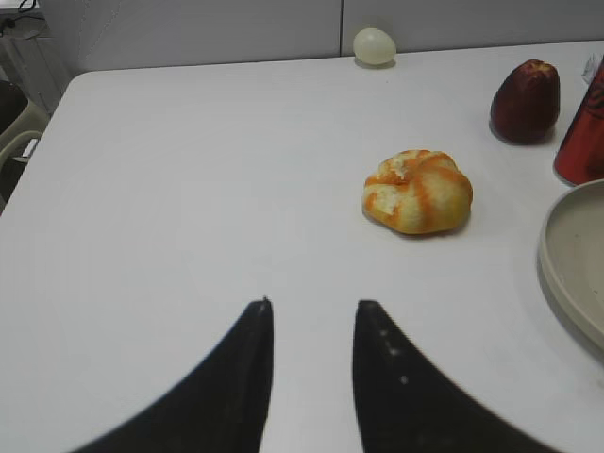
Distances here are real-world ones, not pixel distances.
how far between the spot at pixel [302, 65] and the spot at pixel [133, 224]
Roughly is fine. About 34 cm apart.
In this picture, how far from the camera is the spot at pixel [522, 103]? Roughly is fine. The camera is 47 cm from the spot at pixel [522, 103].
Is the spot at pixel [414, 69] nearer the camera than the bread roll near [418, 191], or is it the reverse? It looks like the bread roll near [418, 191] is nearer.
